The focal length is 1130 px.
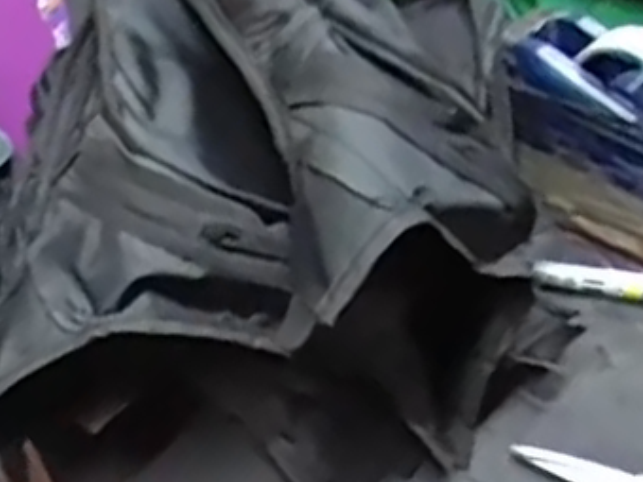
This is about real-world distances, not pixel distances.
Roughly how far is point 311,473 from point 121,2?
0.284 metres

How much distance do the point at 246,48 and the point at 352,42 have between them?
59 millimetres

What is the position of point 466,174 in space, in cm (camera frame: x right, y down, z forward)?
(6.8, -3.1, 53.7)

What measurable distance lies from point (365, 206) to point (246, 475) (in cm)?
17.7

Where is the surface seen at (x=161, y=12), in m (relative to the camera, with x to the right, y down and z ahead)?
(-0.094, -0.134, 0.656)

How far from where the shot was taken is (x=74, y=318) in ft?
1.672

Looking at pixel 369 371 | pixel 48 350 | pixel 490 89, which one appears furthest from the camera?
pixel 490 89

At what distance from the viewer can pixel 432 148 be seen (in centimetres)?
53.3

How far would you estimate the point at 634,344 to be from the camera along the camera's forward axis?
672 mm

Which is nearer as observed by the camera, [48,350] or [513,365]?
[48,350]

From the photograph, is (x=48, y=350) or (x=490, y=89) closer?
(x=48, y=350)

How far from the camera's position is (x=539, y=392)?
63.5 cm

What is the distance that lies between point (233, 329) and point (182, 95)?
0.144 m

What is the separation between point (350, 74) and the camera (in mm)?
537

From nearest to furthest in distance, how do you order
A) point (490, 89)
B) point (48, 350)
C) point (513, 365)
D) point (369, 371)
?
1. point (48, 350)
2. point (369, 371)
3. point (513, 365)
4. point (490, 89)

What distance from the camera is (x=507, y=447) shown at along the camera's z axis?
0.609 m

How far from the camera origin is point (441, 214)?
20.51 inches

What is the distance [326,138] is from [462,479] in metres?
0.201

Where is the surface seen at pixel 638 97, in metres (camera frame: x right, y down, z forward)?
(0.193, -0.088, 0.705)

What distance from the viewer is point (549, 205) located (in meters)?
0.749

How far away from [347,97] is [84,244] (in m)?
0.140

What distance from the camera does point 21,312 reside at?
0.524 metres

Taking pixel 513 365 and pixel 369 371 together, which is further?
pixel 513 365
